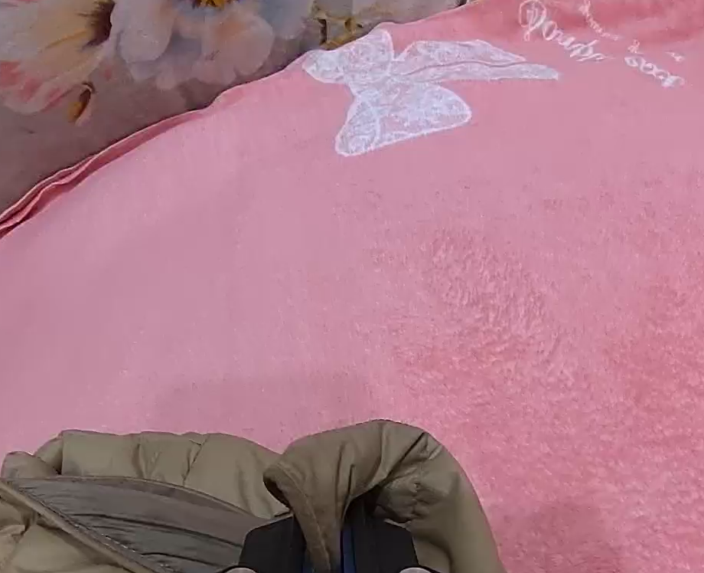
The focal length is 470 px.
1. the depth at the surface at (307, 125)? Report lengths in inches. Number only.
15.9
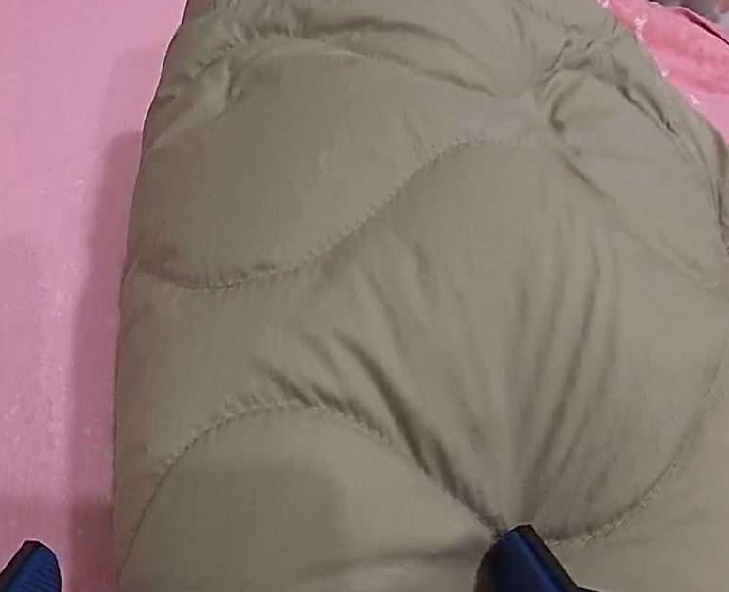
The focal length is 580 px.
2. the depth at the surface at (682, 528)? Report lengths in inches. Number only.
4.4
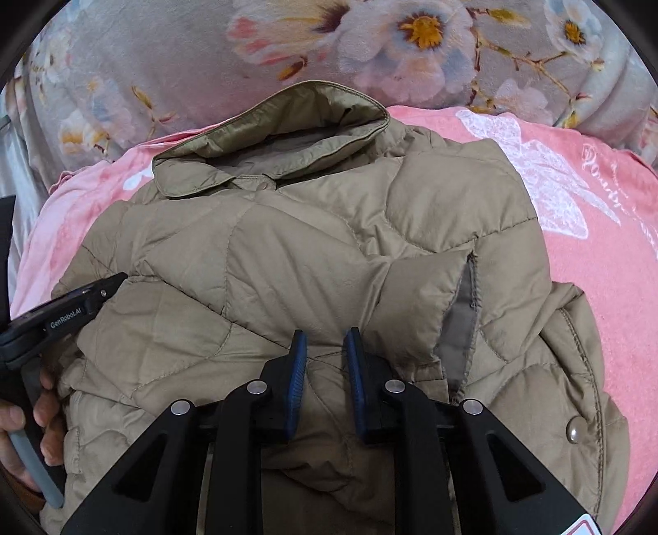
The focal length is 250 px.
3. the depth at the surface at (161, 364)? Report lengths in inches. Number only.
3.6
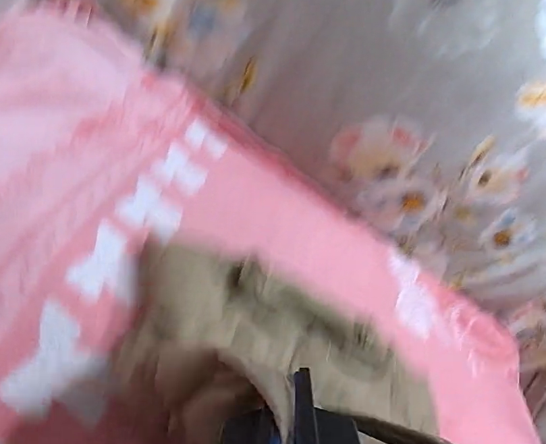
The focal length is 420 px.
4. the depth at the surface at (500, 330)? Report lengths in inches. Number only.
43.8
